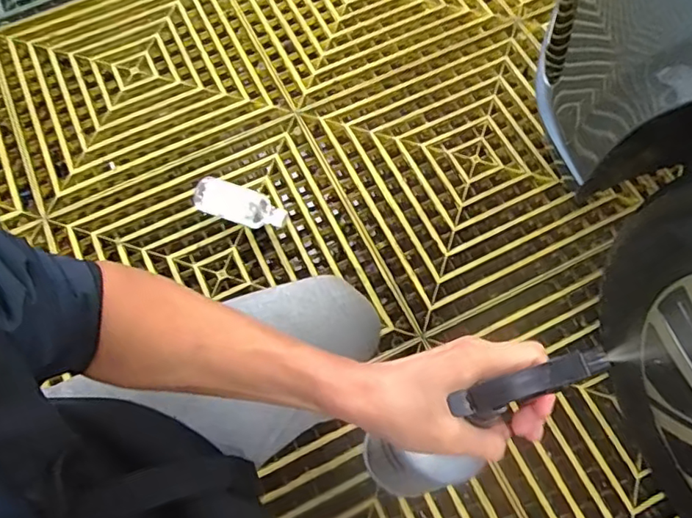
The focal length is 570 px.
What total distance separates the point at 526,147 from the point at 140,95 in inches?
28.40

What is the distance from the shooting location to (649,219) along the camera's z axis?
61.9cm

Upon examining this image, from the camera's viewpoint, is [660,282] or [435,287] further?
[435,287]

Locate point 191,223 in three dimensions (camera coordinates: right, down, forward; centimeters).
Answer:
(-26.6, -6.1, 98.3)

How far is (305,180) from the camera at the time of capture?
1037 mm

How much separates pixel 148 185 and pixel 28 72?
31.4 centimetres

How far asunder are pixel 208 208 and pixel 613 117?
2.037 feet

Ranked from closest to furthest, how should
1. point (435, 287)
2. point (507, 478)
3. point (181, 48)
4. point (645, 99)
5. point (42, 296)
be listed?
1. point (42, 296)
2. point (645, 99)
3. point (507, 478)
4. point (435, 287)
5. point (181, 48)

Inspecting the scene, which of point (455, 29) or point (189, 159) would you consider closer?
point (189, 159)

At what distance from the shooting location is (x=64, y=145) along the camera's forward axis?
3.309 ft

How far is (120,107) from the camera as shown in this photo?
1042 mm

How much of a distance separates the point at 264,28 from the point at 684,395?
3.166ft

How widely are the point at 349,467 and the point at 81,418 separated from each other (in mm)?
432

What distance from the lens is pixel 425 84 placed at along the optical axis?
111.3 cm

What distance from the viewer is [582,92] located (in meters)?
0.68

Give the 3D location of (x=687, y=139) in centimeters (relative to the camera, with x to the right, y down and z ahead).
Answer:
(40.4, -14.1, 67.6)

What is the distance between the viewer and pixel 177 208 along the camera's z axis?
3.242 feet

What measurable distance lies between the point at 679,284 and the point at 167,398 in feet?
1.76

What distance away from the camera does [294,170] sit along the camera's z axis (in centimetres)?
103.8

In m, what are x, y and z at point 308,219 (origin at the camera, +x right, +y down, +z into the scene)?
(-0.067, -0.069, 1.008)

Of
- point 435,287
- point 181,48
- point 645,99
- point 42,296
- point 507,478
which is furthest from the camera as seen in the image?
point 181,48

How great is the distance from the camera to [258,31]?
1143 mm
